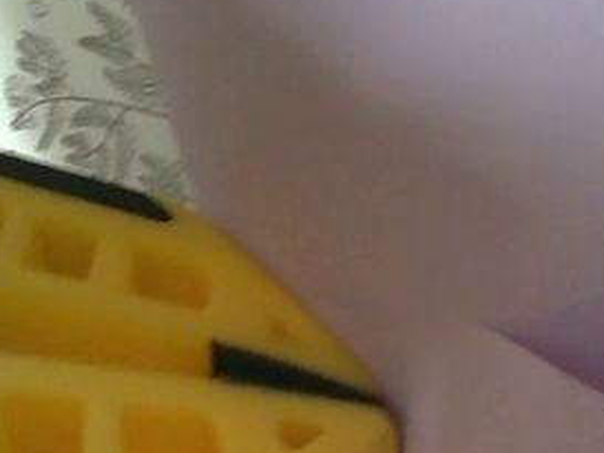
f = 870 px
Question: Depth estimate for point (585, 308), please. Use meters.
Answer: 0.072 m.

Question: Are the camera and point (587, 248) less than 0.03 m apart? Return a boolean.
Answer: False

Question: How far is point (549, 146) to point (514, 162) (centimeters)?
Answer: 0.4 cm.

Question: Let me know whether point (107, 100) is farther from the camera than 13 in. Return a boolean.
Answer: False

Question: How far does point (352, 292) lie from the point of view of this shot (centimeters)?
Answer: 9.7 cm.

